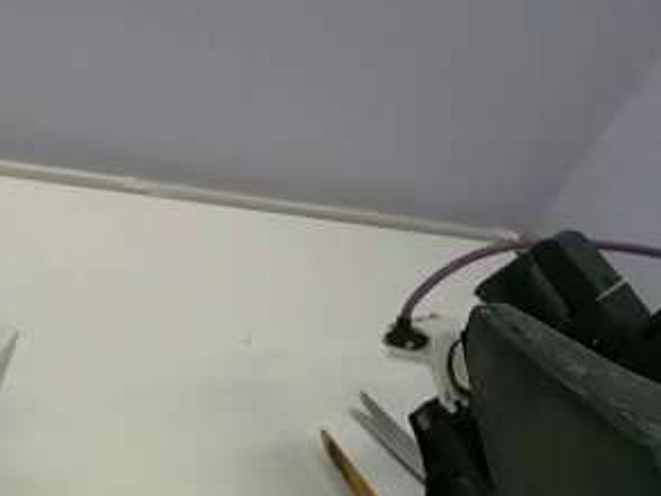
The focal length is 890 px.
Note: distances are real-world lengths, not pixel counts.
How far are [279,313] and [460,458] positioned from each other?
27.9 centimetres

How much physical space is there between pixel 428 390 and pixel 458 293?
196mm

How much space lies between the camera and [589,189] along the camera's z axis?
1134 millimetres

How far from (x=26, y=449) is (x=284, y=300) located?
1.032 ft

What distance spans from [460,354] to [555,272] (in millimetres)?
89

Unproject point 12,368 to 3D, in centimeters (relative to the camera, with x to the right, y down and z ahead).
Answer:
(-22.5, 8.5, 60.8)

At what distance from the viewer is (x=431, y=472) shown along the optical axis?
1.948 feet

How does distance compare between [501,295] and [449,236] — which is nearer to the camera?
[501,295]

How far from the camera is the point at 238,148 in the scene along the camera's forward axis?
2.999 feet

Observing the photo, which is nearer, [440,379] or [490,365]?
[490,365]

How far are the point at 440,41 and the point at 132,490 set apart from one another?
1.854 ft

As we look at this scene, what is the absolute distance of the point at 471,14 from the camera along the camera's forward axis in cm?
91.6

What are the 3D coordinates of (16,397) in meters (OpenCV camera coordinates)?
(-0.214, 0.102, 0.589)

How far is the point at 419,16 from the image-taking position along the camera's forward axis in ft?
2.93

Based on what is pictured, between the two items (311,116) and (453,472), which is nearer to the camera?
(453,472)

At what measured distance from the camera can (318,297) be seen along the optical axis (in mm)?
851

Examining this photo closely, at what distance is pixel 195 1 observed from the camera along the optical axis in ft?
2.57

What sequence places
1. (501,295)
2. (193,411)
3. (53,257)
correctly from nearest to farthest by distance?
(501,295) < (193,411) < (53,257)

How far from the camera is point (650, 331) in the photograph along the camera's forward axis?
1.642ft

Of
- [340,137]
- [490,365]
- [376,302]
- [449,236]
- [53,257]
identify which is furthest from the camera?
[449,236]

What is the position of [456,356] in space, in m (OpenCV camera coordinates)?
(0.079, 0.070, 0.584)

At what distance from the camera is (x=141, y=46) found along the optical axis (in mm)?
792

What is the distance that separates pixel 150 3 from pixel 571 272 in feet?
1.46
